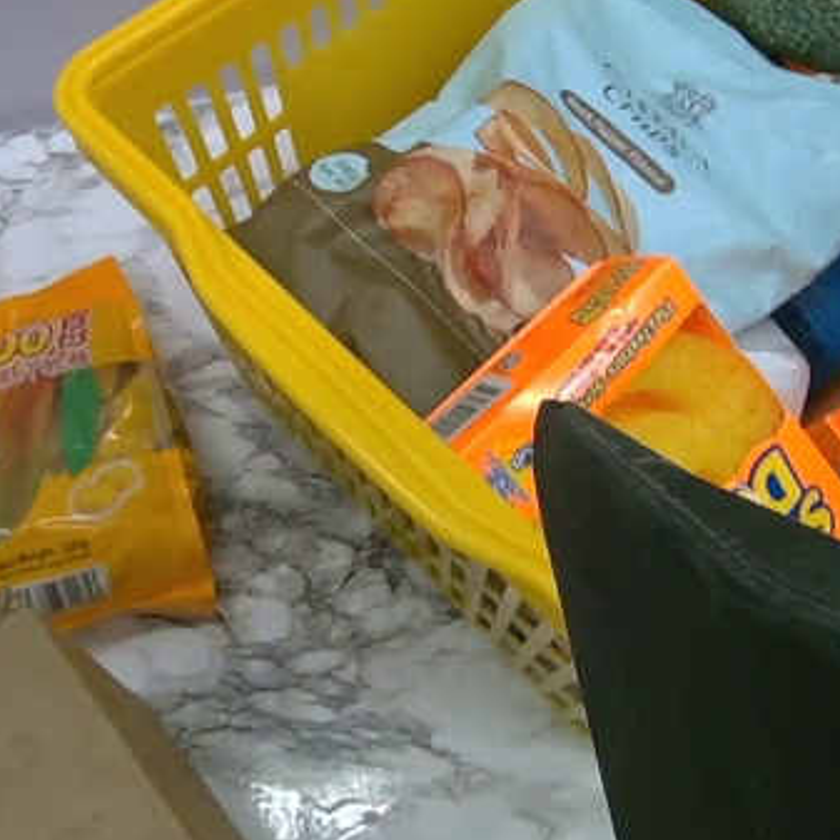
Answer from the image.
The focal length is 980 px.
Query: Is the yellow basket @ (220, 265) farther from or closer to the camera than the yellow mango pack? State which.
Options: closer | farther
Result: closer
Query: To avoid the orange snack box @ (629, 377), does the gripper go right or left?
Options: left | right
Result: left
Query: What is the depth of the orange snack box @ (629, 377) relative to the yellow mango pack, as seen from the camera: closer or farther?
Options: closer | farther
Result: closer
